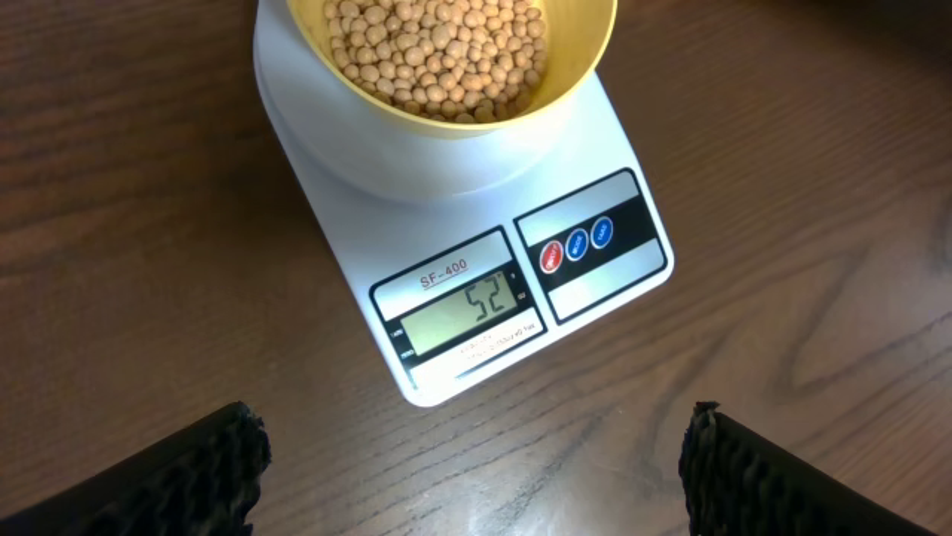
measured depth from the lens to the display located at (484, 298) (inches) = 8.9
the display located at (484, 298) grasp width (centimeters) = 1.8
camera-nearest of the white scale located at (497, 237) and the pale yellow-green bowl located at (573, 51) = pale yellow-green bowl
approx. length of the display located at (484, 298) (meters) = 0.052
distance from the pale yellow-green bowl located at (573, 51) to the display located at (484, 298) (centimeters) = 11.2
